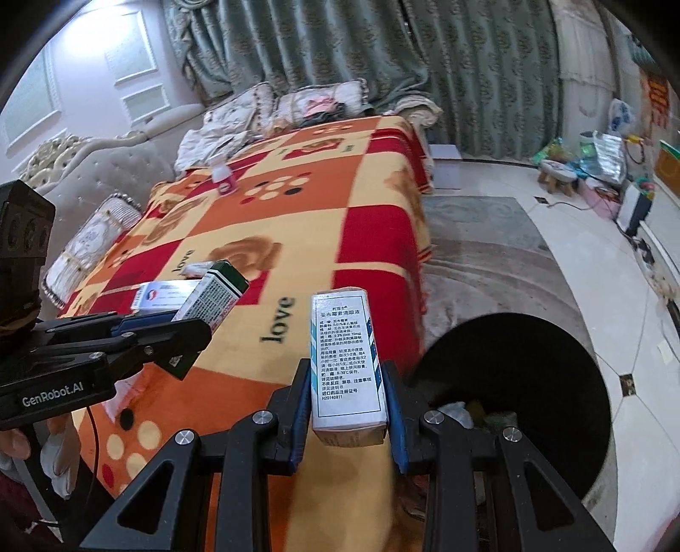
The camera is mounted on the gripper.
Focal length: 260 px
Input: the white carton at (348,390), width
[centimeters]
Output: About 3 cm
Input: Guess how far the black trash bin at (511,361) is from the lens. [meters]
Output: About 0.24 m
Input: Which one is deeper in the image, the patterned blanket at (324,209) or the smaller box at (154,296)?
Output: The patterned blanket
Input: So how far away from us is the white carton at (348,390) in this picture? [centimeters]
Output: About 9 cm
